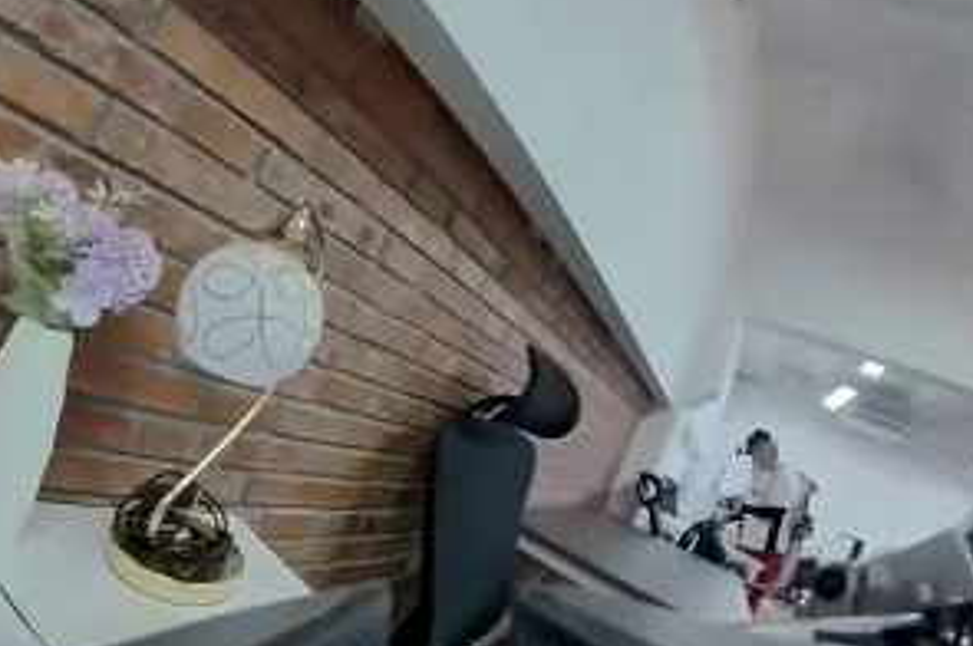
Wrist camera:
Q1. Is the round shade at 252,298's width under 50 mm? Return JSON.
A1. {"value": false}

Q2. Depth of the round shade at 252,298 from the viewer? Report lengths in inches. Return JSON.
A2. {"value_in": 15.2}

